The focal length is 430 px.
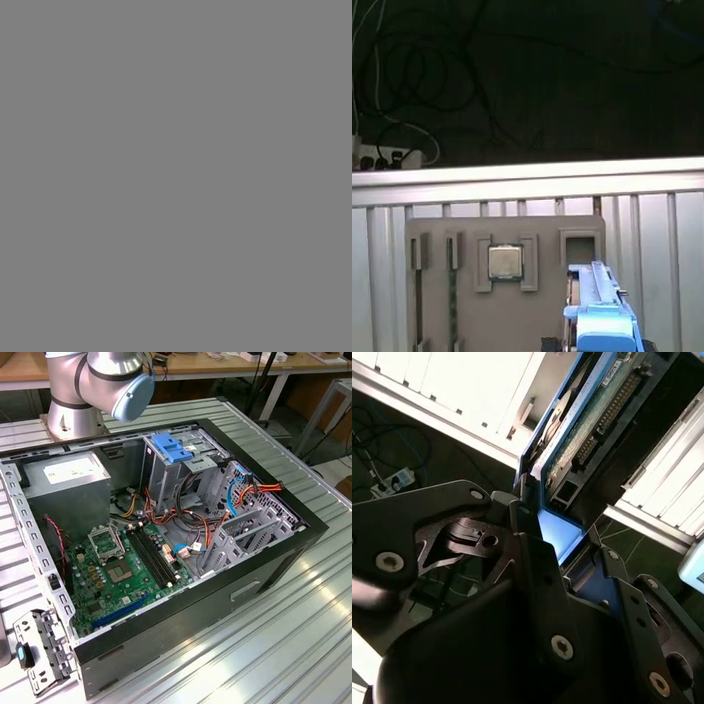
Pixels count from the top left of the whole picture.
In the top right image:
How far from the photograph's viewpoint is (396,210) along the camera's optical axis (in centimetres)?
46.7

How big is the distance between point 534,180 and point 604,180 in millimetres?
75

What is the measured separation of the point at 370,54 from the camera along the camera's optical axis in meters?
1.360

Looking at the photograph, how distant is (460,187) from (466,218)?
3.5 centimetres

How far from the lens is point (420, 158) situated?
1.318 meters

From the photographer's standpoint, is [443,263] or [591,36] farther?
[591,36]

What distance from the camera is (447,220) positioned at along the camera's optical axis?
45.3 centimetres

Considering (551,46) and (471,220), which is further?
(551,46)

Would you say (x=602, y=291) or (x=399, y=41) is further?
(x=399, y=41)

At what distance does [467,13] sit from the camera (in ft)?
4.372

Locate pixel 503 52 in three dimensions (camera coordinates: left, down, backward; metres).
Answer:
(0.071, -0.373, -1.319)

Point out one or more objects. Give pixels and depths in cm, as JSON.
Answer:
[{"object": "blue-railed disk", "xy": [605, 333], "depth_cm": 13.1}, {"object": "power strip", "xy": [382, 156], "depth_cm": 132.3}, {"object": "grey parts fixture", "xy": [500, 338], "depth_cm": 44.2}]

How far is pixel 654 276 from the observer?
1.449 ft

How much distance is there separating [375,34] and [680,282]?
123.6 centimetres

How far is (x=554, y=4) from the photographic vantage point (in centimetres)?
130.8

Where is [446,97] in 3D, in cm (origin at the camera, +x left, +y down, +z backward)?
(24.2, -23.5, -133.1)

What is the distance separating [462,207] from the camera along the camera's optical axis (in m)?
0.461

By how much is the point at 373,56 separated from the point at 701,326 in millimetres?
1245
